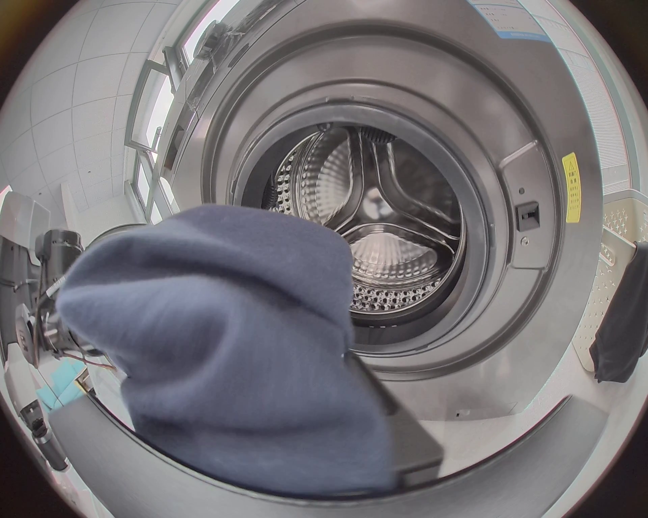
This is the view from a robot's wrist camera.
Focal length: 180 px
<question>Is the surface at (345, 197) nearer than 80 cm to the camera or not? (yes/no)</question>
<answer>Yes.</answer>
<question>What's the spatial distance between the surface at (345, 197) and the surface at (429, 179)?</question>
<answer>21.2 cm.</answer>
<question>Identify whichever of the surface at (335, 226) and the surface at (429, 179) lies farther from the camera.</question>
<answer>The surface at (335, 226).</answer>
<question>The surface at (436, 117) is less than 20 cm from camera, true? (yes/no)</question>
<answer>Yes.</answer>
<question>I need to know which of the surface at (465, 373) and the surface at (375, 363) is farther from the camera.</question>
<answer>The surface at (375, 363).</answer>
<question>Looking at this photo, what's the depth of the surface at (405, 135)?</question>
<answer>10.5 cm.</answer>
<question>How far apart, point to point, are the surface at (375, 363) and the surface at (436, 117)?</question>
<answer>31.8 cm.</answer>
